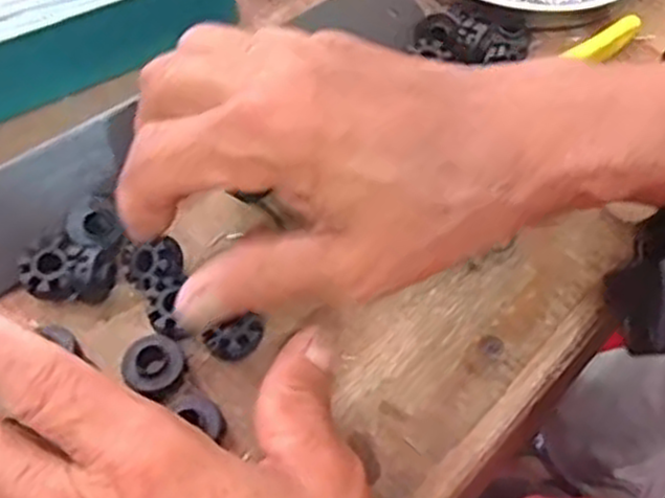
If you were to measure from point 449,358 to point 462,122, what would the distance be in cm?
8.8

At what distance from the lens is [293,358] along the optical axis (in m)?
0.25

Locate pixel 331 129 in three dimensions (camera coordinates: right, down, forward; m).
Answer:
(0.001, -0.031, 0.209)

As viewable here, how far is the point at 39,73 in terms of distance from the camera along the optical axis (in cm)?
33.0

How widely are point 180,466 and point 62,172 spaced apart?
13.1 centimetres

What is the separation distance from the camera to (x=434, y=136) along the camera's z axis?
21.1 centimetres

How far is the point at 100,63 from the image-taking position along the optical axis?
0.34m

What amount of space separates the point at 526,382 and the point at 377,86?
4.35 inches

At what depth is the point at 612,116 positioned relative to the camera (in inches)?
8.52

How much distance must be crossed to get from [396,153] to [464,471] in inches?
4.07

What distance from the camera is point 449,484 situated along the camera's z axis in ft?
0.80

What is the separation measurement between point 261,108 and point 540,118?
0.249ft

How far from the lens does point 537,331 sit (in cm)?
26.9

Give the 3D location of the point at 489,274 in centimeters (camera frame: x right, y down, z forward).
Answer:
(5.7, 0.9, 28.3)

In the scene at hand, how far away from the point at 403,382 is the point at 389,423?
1.5 cm

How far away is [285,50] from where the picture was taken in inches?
8.74

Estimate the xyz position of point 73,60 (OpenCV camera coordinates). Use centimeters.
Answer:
(-10.0, -7.6, 33.2)

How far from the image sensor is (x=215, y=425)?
25.7 centimetres
